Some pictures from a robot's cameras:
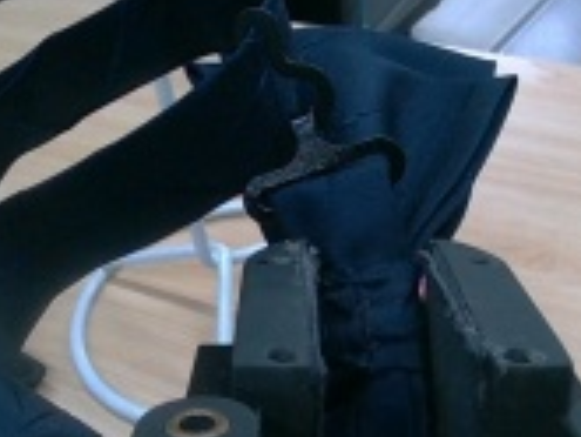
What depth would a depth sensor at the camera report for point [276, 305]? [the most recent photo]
88 mm.
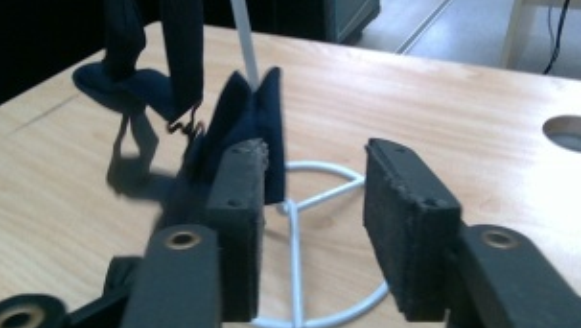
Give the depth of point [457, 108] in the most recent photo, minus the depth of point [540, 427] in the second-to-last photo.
287 mm.
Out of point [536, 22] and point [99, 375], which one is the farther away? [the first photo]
Point [536, 22].
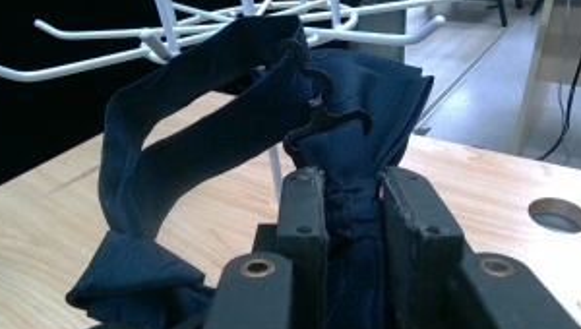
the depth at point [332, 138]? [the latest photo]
130 mm.
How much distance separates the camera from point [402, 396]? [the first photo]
95 mm.
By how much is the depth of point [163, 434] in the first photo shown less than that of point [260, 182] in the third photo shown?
380 mm.
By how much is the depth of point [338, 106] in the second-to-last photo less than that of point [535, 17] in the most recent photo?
2473 mm.
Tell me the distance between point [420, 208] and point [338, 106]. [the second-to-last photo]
319 mm.
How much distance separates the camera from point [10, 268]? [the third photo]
381 mm.
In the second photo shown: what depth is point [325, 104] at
391 mm.
